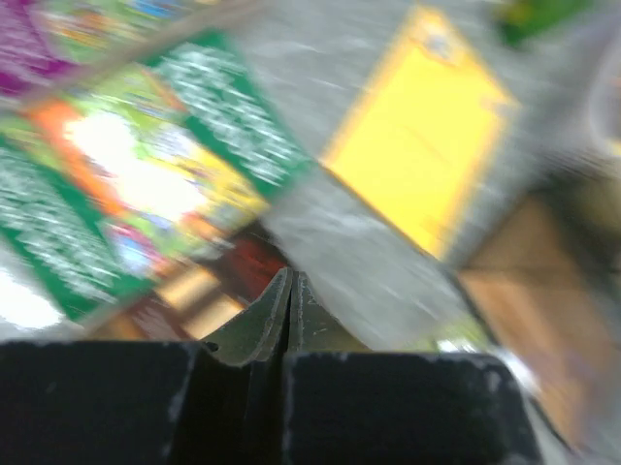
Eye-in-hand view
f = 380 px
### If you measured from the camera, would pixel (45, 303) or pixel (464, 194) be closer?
pixel (45, 303)

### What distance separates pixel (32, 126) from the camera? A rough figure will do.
0.23 m

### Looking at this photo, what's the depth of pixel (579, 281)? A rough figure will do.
0.46 m

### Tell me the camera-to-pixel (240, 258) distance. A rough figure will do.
0.29 m

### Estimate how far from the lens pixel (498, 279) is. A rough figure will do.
0.40 m

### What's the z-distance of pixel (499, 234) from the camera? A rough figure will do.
0.41 m

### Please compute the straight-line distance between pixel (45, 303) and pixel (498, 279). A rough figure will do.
0.40 m

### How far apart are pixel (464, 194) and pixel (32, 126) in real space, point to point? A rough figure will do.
0.37 m

